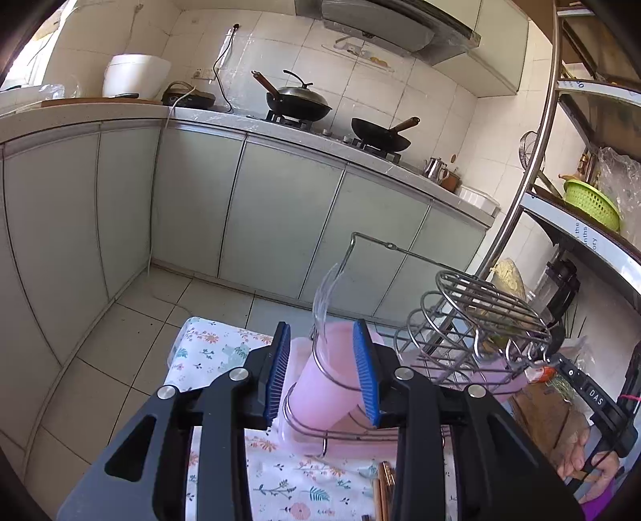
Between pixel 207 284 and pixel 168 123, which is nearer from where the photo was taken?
pixel 168 123

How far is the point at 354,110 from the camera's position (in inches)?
47.79

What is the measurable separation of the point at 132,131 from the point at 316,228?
31.43 inches

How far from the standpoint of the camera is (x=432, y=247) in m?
1.040

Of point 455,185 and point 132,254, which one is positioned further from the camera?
point 455,185

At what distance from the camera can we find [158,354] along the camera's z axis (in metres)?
0.679

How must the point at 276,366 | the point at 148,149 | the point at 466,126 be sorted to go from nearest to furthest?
the point at 276,366, the point at 148,149, the point at 466,126

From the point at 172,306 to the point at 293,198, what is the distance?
67.3 cm

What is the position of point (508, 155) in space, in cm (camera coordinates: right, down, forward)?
(95.3, -55.4, 88.9)

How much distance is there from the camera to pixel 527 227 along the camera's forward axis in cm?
76.2

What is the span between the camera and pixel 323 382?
155 millimetres

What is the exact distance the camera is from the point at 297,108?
0.935 metres

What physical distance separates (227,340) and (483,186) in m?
1.368

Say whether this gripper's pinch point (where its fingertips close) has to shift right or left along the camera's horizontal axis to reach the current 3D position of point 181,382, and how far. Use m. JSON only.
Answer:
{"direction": "left", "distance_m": 0.166}

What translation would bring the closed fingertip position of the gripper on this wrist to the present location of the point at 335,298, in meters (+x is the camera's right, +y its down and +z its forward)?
(0.069, 0.126, 1.024)

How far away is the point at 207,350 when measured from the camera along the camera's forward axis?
29.0cm

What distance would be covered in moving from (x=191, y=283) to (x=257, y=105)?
1036mm

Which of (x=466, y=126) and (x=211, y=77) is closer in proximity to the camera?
(x=211, y=77)

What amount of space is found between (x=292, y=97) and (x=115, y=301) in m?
1.143

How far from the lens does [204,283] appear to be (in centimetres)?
108.8

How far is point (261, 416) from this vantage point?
0.063m

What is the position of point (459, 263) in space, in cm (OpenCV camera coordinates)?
(68.9, -0.3, 109.3)

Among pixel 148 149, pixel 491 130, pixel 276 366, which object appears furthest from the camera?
pixel 491 130

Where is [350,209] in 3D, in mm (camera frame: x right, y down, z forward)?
(113, -214, 942)

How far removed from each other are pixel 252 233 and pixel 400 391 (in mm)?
965

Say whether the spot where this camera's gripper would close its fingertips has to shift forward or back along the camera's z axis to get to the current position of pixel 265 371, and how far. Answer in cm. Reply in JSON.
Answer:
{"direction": "back", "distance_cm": 5.1}

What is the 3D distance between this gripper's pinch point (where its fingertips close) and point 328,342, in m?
0.048
